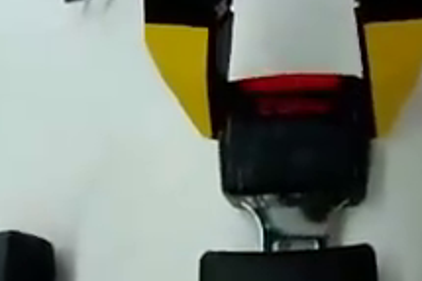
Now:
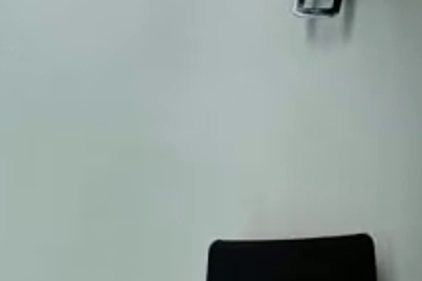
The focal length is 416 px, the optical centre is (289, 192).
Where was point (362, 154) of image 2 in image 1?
[78, 142]
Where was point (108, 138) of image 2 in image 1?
out of view
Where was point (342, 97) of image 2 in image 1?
[79, 92]
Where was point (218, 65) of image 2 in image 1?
[8, 76]
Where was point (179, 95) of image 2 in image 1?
out of view
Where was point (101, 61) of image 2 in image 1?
out of view
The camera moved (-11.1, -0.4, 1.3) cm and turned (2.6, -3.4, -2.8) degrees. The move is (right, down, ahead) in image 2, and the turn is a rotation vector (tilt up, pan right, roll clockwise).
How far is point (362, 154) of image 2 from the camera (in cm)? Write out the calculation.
Match in image 1: (78, 142)
Lens distortion: too large to triangulate
Depth by eye ≈ 16.1 cm
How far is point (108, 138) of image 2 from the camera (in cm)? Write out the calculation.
Match in image 1: out of view, so can't triangulate
Depth by eye ≈ 18.2 cm
